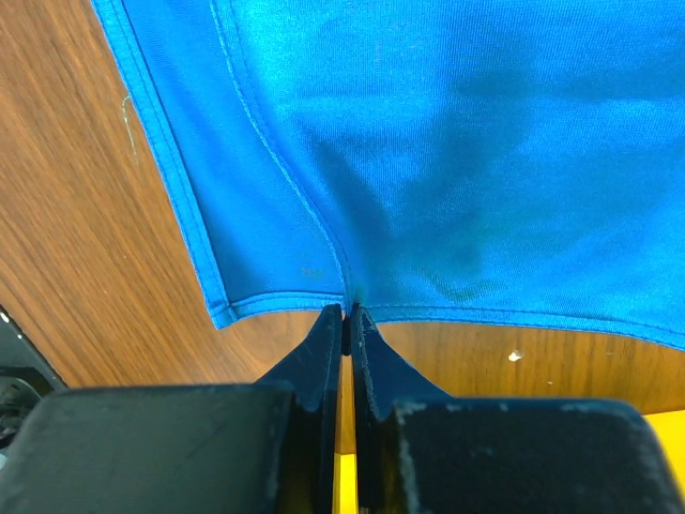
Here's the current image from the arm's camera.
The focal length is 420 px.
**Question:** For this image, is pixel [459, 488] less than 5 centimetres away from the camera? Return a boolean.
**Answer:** True

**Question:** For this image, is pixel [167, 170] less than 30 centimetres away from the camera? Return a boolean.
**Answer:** True

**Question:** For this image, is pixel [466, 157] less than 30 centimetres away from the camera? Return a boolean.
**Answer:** True

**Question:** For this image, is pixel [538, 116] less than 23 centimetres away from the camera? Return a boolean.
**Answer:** True

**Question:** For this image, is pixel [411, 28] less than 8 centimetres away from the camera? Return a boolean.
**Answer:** False

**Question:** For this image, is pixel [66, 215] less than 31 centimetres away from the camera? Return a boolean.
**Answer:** True

